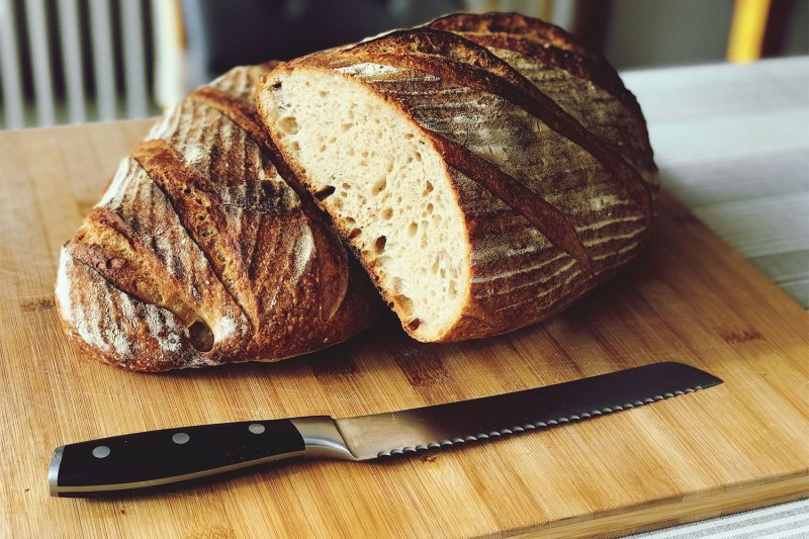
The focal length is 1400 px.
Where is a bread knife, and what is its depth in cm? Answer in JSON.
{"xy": [356, 433], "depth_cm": 65.4}
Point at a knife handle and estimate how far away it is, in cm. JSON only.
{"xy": [187, 453], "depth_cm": 62.7}
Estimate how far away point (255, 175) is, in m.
0.720
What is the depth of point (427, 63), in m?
0.707
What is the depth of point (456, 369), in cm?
71.7
